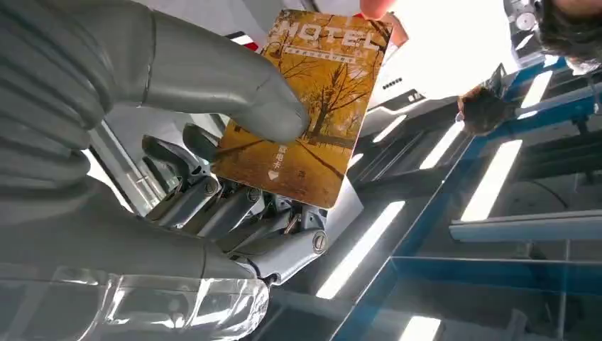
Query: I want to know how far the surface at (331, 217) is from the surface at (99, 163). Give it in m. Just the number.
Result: 2.18
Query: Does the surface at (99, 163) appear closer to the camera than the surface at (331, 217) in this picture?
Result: yes
